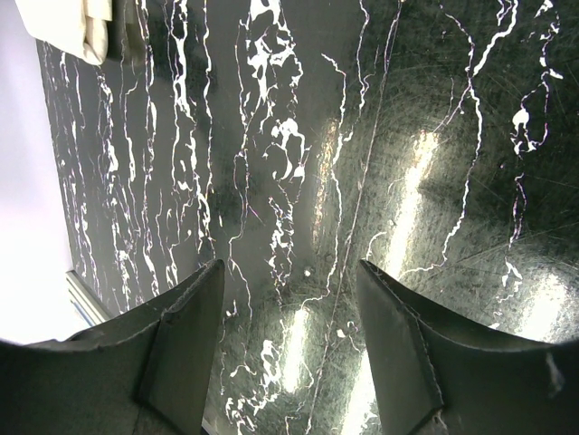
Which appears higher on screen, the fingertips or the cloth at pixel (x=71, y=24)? the cloth at pixel (x=71, y=24)
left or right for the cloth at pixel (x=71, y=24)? left
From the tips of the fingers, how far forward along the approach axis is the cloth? about 29.2 centimeters
